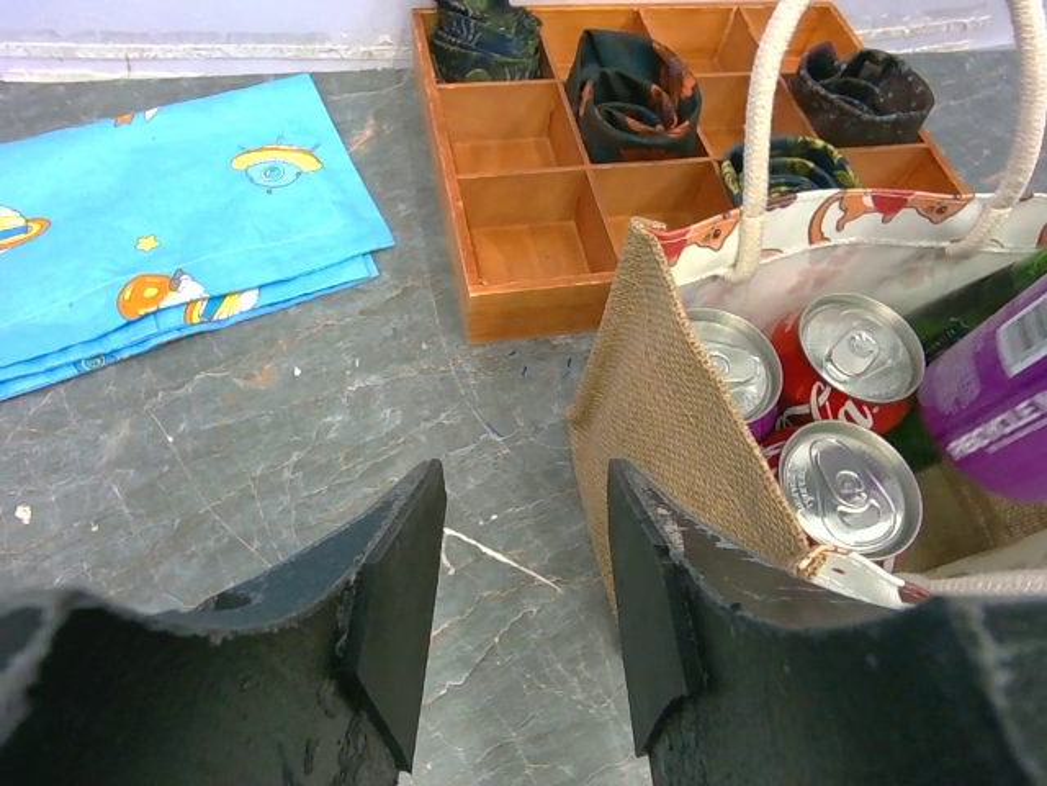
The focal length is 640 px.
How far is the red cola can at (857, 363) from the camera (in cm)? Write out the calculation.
Actual size ~ 5.8 cm
Edges: (782, 363), (923, 363)
Apparent size = 923 - 782 = 141 px
Depth = focal length * actual size / apparent size = 640 * 5.8 / 141 = 26.3 cm
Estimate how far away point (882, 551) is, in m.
0.218
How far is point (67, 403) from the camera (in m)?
0.332
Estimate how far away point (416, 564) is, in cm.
10.6
